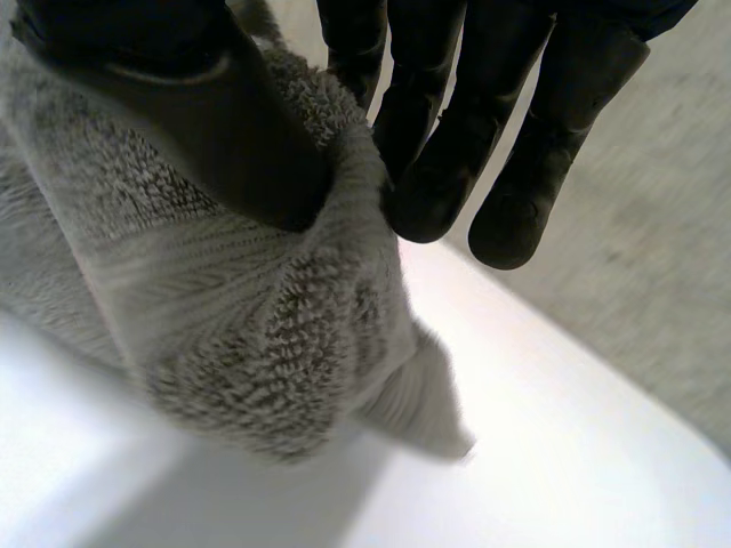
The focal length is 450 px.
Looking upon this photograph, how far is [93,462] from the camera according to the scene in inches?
6.65

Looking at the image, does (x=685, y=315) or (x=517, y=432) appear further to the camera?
(x=685, y=315)

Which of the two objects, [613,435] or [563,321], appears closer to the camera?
[613,435]

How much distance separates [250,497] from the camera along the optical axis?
0.618 feet

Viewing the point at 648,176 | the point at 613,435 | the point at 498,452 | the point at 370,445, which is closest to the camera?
the point at 370,445

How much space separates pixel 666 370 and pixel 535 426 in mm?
294

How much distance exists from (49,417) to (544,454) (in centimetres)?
29.4

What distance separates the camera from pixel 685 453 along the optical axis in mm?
452

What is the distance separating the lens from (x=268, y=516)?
18.6cm

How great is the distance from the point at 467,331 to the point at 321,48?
427mm

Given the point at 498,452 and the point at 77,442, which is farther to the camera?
the point at 498,452

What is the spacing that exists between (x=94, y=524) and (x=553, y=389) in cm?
36.4

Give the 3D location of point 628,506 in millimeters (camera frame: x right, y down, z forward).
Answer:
(190, 168, 317)

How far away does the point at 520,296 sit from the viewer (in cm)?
57.2

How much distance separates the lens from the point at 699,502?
382 millimetres

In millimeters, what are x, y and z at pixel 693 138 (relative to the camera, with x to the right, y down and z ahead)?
(341, -135, 457)

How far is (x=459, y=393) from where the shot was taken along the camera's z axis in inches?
12.67

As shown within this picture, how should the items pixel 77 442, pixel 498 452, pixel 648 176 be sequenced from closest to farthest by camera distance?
pixel 77 442 → pixel 498 452 → pixel 648 176

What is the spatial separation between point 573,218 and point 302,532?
1.527 feet

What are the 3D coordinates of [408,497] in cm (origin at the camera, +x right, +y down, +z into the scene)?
(2.3, 11.4, 22.4)

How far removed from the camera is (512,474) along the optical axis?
0.910 feet

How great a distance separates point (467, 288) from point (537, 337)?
0.092m

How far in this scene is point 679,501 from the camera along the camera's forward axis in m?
0.363
